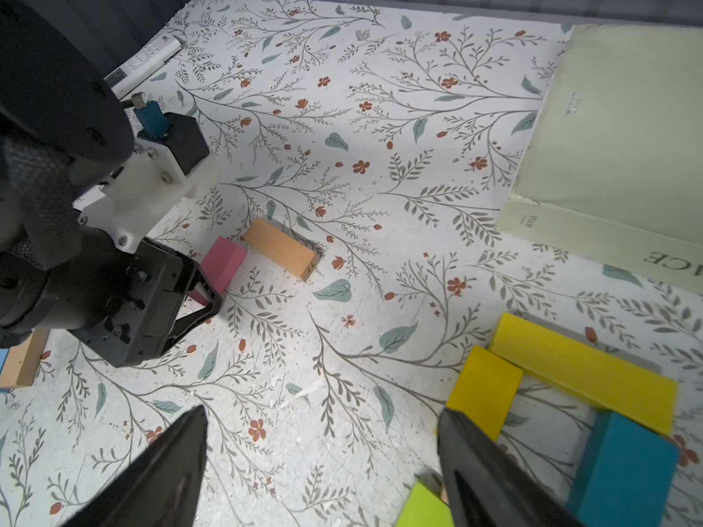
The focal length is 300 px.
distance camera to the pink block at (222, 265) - 26 cm
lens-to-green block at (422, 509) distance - 17 cm
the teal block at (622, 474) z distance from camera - 17 cm
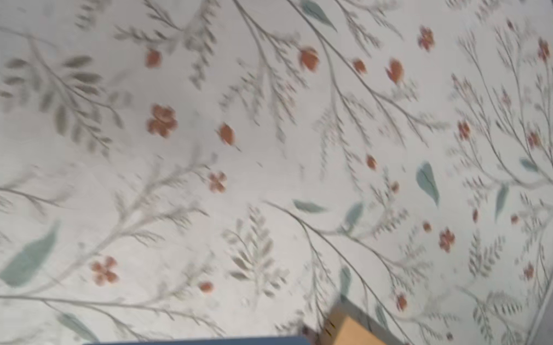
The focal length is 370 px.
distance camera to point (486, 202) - 34 cm
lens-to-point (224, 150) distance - 21 cm
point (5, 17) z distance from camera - 15 cm
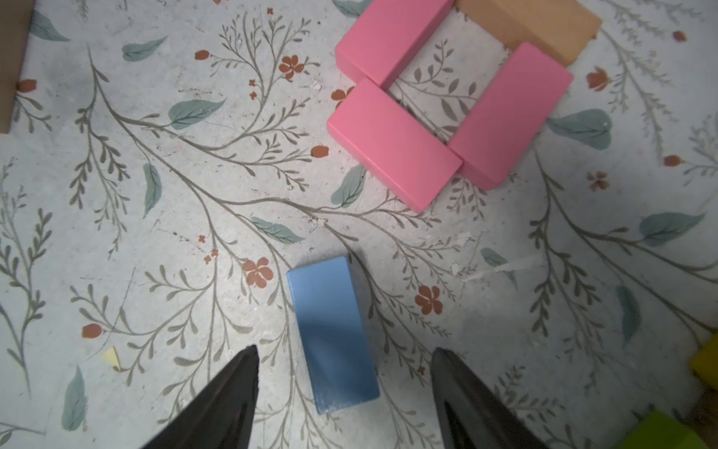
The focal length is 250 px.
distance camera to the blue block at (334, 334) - 11 cm
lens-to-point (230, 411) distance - 7 cm
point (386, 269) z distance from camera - 13 cm
